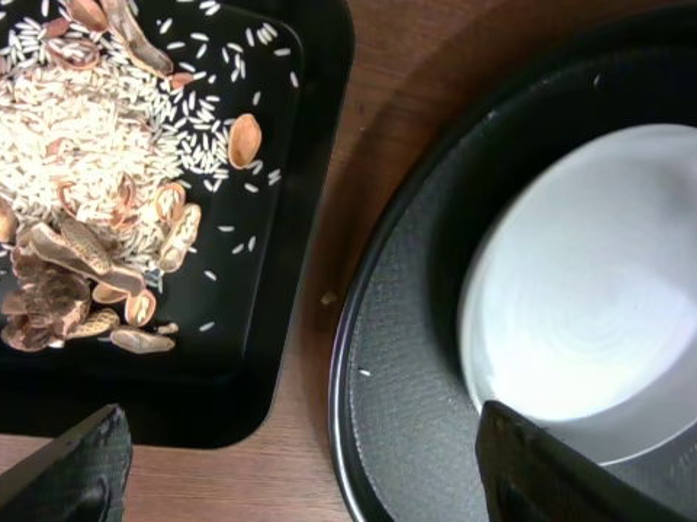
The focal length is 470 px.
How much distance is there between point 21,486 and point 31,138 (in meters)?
0.159

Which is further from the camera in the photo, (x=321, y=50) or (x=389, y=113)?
(x=389, y=113)

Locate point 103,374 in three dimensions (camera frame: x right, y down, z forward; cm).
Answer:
(-11.2, 5.2, 20.6)

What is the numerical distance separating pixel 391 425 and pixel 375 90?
17.3 centimetres

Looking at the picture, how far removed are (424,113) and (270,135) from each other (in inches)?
2.89

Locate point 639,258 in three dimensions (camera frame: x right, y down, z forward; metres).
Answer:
(0.158, -0.001, 0.270)

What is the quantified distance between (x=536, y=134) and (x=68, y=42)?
0.690 ft

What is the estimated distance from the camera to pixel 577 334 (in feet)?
0.893

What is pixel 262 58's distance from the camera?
194 mm

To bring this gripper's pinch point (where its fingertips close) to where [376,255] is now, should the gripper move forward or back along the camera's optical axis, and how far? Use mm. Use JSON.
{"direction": "forward", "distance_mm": 119}

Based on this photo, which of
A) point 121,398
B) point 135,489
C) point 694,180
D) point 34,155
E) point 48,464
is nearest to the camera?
point 48,464

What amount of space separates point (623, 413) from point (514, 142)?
0.185m

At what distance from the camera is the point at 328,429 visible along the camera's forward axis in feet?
0.761

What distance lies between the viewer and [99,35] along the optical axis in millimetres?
174

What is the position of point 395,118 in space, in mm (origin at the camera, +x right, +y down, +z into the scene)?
(21, -66, 220)

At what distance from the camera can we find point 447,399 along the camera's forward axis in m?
0.265

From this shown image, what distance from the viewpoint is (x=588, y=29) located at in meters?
0.215

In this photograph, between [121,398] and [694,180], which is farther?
[694,180]

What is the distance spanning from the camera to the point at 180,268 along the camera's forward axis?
0.676ft

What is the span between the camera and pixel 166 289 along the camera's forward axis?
0.677ft

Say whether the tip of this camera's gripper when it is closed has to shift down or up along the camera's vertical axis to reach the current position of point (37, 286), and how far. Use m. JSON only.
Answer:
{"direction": "up", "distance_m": 0.024}

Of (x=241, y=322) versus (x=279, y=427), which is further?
(x=279, y=427)

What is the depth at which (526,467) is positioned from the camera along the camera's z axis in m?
0.078

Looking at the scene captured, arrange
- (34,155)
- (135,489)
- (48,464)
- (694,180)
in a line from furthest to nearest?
(694,180) → (135,489) → (34,155) → (48,464)

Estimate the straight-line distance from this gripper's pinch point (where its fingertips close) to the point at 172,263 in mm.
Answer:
132

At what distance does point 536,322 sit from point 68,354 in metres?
0.234

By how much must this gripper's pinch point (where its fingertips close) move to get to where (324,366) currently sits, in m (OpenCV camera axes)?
(-0.003, 0.020, 0.147)
